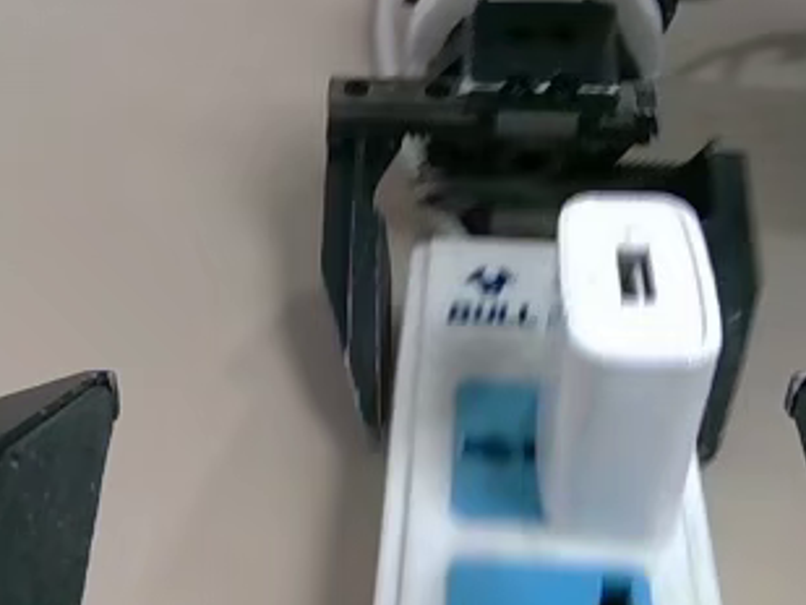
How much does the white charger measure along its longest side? 0.057 m
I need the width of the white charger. 0.025 m
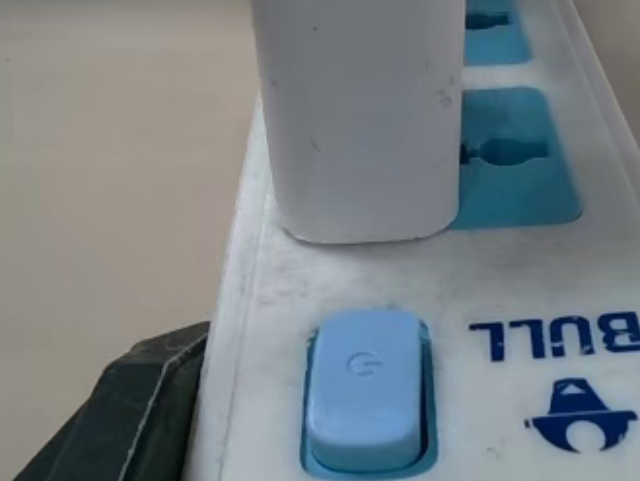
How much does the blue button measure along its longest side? 0.016 m
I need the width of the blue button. 0.010 m
